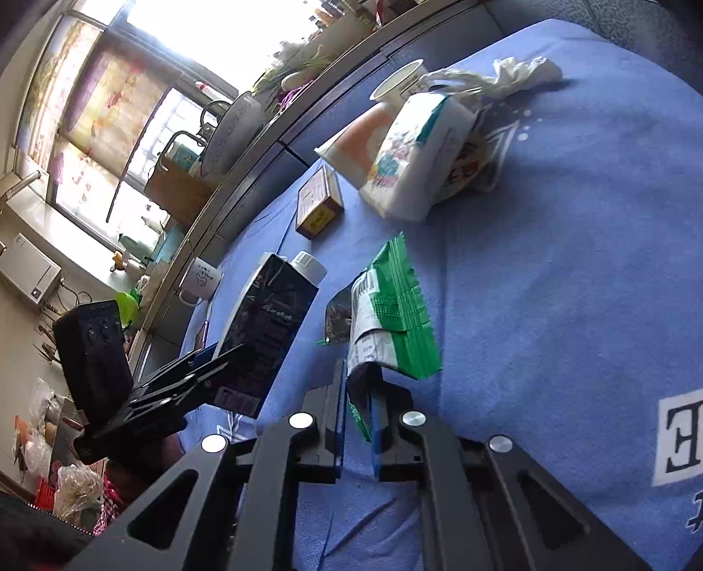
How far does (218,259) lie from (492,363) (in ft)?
3.094

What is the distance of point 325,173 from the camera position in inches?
15.09

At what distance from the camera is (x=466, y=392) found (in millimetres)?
131

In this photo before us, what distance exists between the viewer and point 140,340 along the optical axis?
3.458 feet

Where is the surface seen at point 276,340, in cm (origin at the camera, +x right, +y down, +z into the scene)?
(-5.5, 3.9, 19.7)

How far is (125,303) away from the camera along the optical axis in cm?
119.1

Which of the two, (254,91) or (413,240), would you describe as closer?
(413,240)

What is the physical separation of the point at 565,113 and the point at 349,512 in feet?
1.035

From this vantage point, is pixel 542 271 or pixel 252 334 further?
pixel 252 334

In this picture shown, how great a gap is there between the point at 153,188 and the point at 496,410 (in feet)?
5.077

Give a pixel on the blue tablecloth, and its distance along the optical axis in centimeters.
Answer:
(584, 282), 10.5 centimeters

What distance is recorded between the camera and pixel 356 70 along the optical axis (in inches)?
22.68

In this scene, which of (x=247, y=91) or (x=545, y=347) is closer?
(x=545, y=347)

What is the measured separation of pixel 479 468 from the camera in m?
0.059

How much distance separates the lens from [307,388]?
0.745 feet

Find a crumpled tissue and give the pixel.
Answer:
(525, 72)

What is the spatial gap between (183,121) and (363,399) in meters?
1.669

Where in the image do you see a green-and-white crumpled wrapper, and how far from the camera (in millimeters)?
[392, 323], 99 millimeters

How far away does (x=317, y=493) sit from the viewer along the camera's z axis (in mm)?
159

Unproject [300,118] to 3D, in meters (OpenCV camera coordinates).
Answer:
(-0.138, -0.451, 0.650)
